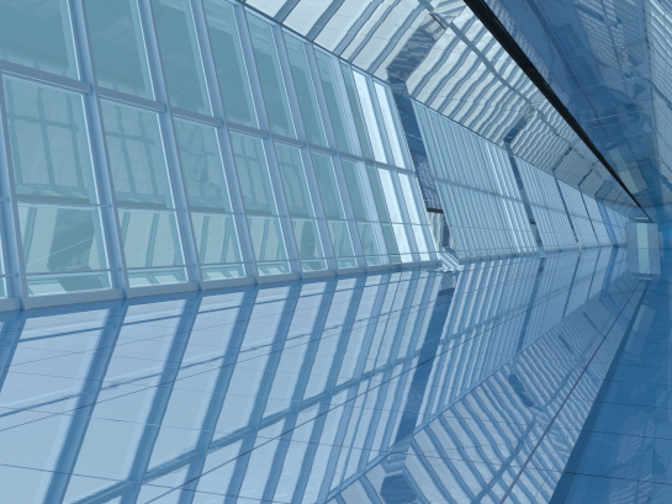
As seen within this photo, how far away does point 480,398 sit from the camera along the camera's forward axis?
245 inches

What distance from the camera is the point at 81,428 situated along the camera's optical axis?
190 inches

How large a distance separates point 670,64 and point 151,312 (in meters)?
13.2

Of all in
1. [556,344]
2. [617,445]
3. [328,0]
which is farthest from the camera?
[328,0]

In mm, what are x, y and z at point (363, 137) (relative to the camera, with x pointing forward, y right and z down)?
(41551, 1080, -4245)

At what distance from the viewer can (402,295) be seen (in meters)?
14.9

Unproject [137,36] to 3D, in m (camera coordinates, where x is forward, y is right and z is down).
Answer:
(37.91, -7.25, -7.48)

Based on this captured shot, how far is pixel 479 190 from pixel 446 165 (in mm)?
15149

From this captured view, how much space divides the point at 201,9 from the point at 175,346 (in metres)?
9.25

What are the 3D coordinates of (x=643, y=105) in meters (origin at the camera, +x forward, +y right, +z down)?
(25.85, 7.41, -3.41)

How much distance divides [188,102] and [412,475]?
32.7m

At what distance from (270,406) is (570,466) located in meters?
1.59

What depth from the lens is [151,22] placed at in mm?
14105

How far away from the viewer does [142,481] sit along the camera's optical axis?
3976 mm

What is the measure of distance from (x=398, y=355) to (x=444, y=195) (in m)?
43.9

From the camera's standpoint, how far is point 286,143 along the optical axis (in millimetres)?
18987

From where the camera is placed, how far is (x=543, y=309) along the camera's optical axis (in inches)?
527

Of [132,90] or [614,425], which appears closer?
[614,425]

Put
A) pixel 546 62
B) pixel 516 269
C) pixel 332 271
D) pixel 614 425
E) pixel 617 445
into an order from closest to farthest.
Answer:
pixel 617 445 → pixel 614 425 → pixel 546 62 → pixel 332 271 → pixel 516 269

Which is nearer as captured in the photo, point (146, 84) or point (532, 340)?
point (532, 340)

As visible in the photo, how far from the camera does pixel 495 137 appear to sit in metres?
41.9

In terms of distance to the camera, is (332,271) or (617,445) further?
(332,271)

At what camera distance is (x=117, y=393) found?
5.74m
